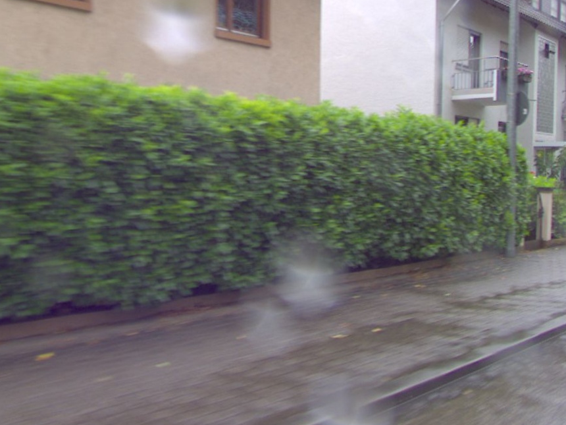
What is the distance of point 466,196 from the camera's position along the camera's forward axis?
10.6m

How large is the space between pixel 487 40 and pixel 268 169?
61.2 feet

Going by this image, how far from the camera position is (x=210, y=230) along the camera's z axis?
256 inches

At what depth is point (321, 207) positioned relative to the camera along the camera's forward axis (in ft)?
26.1

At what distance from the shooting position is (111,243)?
220 inches

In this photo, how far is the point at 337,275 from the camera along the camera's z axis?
8.67 m

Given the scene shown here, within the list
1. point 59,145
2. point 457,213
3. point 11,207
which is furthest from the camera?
point 457,213

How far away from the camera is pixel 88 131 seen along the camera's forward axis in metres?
5.40

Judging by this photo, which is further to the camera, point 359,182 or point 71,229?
point 359,182

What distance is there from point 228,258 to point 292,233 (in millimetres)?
1162

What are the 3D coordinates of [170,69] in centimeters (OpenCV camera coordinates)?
(-213, -262, 1219)

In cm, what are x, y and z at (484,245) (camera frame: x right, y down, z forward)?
(315, 49, 1149)

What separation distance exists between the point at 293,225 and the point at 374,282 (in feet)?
5.41

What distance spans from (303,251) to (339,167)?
1.12m

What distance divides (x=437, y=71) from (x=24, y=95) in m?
17.5

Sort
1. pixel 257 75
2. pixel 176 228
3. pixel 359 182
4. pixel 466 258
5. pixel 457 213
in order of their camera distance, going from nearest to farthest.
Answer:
pixel 176 228 < pixel 359 182 < pixel 457 213 < pixel 466 258 < pixel 257 75

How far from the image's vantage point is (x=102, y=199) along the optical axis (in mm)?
5452

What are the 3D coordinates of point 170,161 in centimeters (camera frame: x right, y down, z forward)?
(-106, -45, 604)

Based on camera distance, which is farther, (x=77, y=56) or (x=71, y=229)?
(x=77, y=56)

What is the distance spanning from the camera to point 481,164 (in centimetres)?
1111

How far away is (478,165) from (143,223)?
6800mm

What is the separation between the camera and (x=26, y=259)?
197 inches
